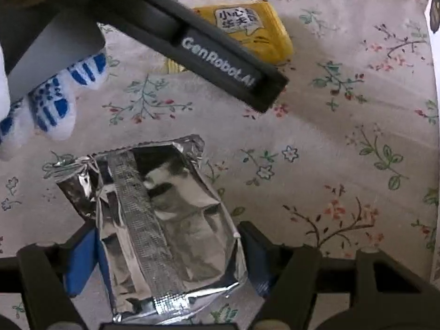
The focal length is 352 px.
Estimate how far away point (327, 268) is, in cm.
8.1
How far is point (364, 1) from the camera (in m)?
0.247
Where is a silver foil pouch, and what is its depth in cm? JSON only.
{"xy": [158, 234], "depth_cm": 12.0}
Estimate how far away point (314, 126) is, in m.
0.192
